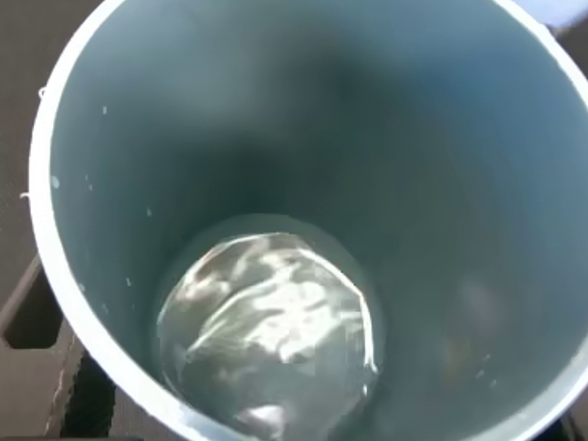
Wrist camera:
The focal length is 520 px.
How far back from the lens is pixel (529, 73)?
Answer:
8 cm.
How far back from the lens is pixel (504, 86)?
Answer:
8 cm.
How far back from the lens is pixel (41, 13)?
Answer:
25 cm.
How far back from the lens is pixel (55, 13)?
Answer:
25 cm.
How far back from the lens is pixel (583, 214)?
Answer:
7 cm.
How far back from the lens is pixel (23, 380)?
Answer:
7 cm.
